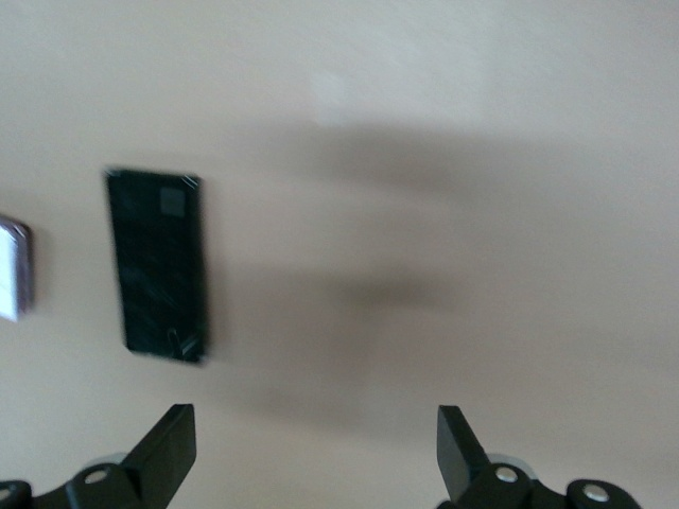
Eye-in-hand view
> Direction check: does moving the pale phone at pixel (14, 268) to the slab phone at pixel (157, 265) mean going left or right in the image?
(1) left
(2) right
2
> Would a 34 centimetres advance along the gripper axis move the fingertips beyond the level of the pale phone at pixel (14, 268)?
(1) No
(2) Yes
2
